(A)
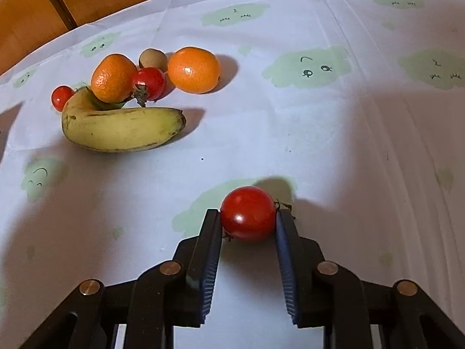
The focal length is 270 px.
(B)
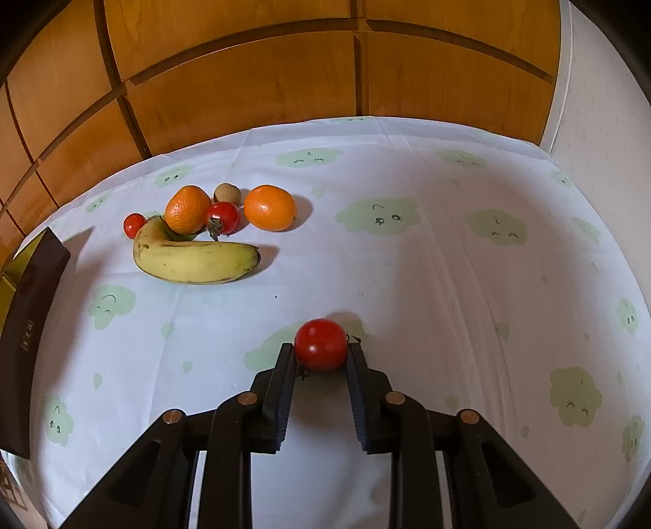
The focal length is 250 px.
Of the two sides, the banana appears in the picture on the left.
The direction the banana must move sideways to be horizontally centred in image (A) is right.
